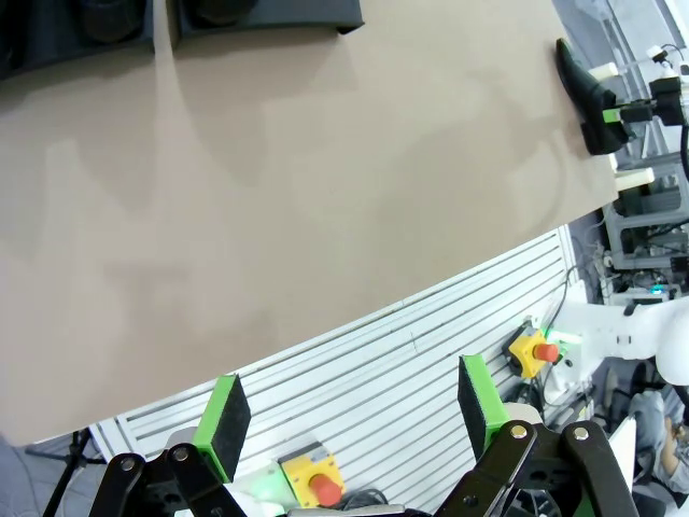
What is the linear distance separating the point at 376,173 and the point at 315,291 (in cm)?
16.3

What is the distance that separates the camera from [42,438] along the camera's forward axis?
0.962ft

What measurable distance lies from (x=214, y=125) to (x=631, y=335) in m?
0.801

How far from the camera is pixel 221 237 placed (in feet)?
1.288

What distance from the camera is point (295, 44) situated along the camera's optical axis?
43.0 centimetres

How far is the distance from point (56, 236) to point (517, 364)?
81.2 centimetres

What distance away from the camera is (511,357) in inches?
29.09

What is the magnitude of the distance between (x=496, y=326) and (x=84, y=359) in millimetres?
709

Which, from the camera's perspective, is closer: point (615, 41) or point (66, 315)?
point (66, 315)

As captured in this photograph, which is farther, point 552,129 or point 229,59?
point 552,129

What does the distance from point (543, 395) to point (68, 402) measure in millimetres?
880

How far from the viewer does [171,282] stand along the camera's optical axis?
1.210 feet

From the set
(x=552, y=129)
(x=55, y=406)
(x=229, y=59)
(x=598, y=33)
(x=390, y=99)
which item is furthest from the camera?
(x=598, y=33)

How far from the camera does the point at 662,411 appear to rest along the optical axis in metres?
1.616

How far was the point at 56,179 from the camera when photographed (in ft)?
1.032

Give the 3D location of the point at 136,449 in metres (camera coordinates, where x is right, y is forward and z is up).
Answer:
(-0.301, 0.461, -0.264)

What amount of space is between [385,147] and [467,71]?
22.8 cm

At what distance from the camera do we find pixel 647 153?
258.6 centimetres

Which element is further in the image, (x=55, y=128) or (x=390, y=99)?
(x=390, y=99)

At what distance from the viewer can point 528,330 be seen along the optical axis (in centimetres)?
74.0

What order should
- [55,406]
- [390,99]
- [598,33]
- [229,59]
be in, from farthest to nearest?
[598,33] → [390,99] → [229,59] → [55,406]

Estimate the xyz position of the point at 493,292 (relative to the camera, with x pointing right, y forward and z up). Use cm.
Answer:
(29.4, 74.3, -5.4)

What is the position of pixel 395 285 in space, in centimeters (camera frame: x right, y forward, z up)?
(6.1, 48.2, -2.6)
